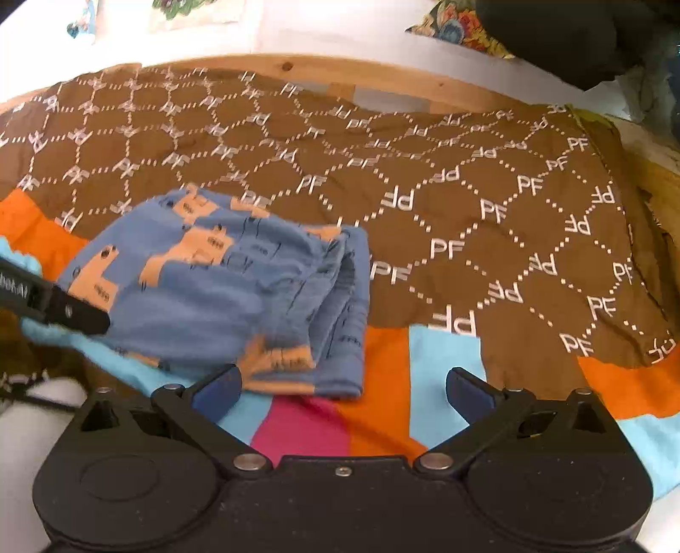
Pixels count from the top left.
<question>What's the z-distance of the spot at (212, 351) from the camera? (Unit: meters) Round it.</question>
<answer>0.15 meters</answer>
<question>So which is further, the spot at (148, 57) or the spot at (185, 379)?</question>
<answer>the spot at (148, 57)</answer>
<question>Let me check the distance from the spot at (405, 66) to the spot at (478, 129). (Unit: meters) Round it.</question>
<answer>0.24 meters</answer>
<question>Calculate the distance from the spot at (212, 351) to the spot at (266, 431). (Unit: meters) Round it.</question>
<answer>0.05 meters</answer>
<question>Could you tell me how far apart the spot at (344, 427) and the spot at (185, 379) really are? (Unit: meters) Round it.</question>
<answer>0.08 meters</answer>
